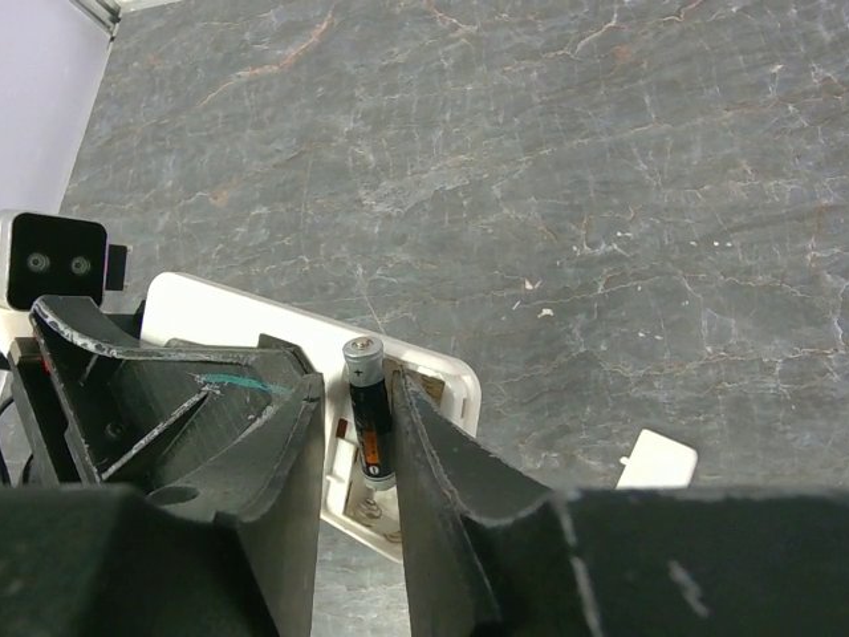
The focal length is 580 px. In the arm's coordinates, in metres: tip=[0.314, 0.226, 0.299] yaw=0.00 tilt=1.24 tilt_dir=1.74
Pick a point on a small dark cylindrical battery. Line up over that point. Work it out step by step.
Small dark cylindrical battery: at (364, 354)
Going straight down, the gripper lands at: (542, 460)
Offset right in the picture ≈ 0.005 m, ignoring height (the point only appears left of the landing spot because of the viewpoint)
Offset up in the picture ≈ 0.006 m
Picture right, in the arm's axes = (cos(yaw), sin(yaw)) = (cos(0.00), sin(0.00)) = (1.000, 0.000)
Picture up, in the arm's axes = (-sin(yaw), cos(yaw)) = (0.000, 1.000)
Move = offset right · picture right + offset up · picture up = 0.005 · (1.000, 0.000) + 0.006 · (0.000, 1.000) = (0.005, 0.006) m
Goal = tip + move = (0.314, 0.226) + (0.005, 0.006) = (0.319, 0.232) m
Distance to move = √(0.005² + 0.006²) = 0.008 m
Already lined up (within 0.02 m)? 0.008 < 0.02, so yes
